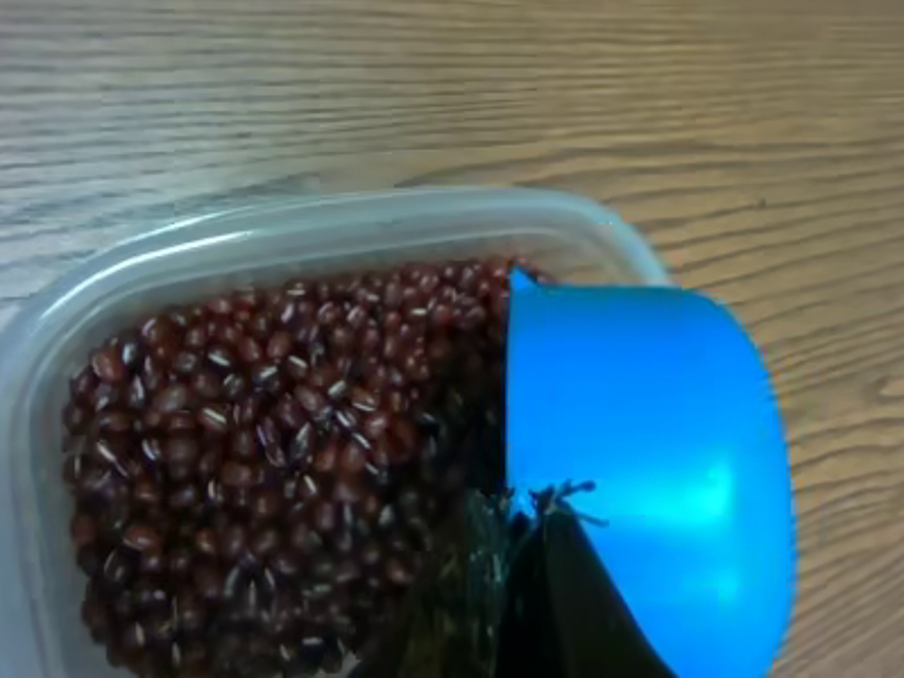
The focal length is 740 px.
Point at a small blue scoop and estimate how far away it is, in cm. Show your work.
Pixel: (640, 393)
Opposite edges: (508, 475), (787, 475)
Apparent size = 787 − 508 = 279 px
True size ≈ 4.0 cm
Distance = focal length × true size ÷ apparent size = 740 × 4.0 ÷ 279 = 10.6 cm
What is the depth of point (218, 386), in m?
0.165
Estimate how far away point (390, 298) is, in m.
0.187
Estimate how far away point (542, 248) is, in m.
0.202
